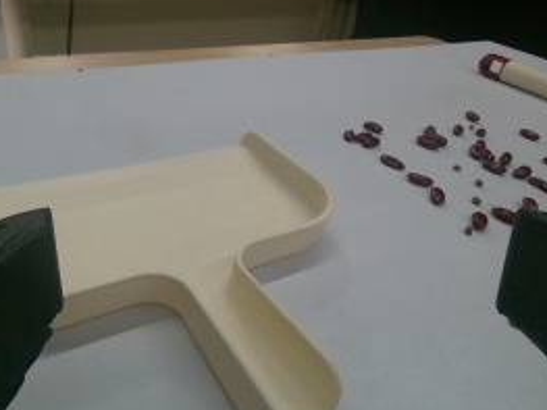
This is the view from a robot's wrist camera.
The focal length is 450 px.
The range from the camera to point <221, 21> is 161.0 cm.
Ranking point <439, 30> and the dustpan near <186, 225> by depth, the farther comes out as point <439, 30>.
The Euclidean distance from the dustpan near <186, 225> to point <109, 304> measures 6.3 cm.
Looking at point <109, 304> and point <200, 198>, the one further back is point <200, 198>.
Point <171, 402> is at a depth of 14.2 cm.
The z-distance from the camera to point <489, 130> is 39.6 cm.
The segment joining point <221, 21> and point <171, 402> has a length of 164.1 cm.
